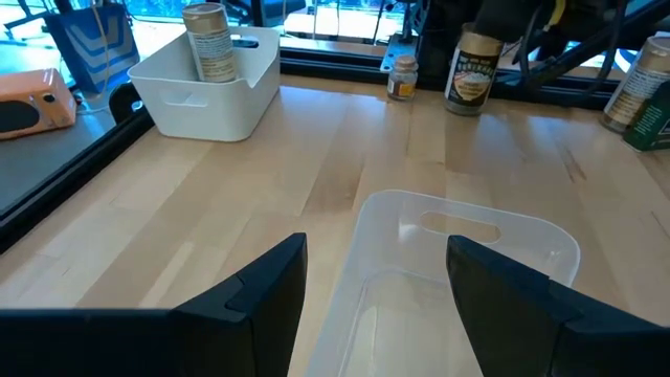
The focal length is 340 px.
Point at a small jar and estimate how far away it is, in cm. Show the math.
Position in the image: (403, 74)
Endpoints: (399, 100), (406, 55)
Size in pixels = √((406 - 399)² + (100 - 55)²) = 46 px
Physical size ≈ 6.3 cm
Distance = focal length × physical size / size in pixels = 340 × 6.3 / 46 = 46.6 cm
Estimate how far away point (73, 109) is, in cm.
211.8
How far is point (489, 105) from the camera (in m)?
0.505
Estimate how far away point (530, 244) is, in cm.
23.8
